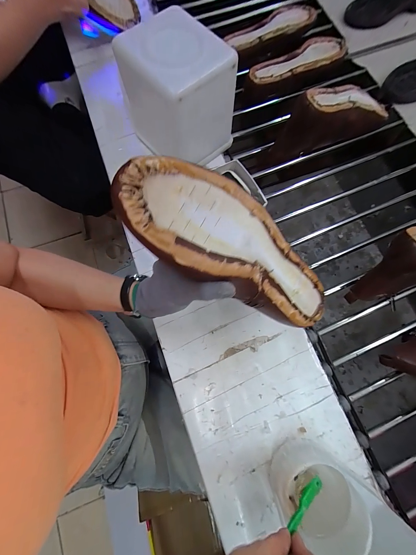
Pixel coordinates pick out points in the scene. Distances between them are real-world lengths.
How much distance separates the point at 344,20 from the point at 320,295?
93.0 centimetres

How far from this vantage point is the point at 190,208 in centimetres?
18.7

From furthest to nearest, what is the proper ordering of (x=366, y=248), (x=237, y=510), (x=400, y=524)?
(x=366, y=248)
(x=237, y=510)
(x=400, y=524)

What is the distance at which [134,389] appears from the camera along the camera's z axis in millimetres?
363

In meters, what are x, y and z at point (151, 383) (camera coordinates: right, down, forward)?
(-0.118, 0.220, 0.486)

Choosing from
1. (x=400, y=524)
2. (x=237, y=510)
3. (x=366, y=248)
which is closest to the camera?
(x=400, y=524)

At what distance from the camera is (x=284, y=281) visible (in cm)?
24.6

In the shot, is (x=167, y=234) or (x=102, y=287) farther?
(x=102, y=287)

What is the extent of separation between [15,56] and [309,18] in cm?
69.2

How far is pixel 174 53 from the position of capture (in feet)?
1.060

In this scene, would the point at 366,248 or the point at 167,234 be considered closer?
the point at 167,234

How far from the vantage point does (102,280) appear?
289mm

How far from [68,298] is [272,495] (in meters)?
0.392

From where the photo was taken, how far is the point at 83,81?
1.856 feet

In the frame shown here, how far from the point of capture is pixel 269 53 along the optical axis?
604 millimetres

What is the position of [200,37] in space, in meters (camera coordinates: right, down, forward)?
(-0.011, -0.350, 0.340)

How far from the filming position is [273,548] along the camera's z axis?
225 millimetres

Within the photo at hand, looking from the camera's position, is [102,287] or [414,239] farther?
[414,239]

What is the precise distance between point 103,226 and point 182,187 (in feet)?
3.961

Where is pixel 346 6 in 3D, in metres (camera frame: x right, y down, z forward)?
(0.406, -0.792, 0.682)

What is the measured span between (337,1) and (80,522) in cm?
202.3

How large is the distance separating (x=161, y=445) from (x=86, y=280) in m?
0.338

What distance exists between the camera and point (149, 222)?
0.177 metres
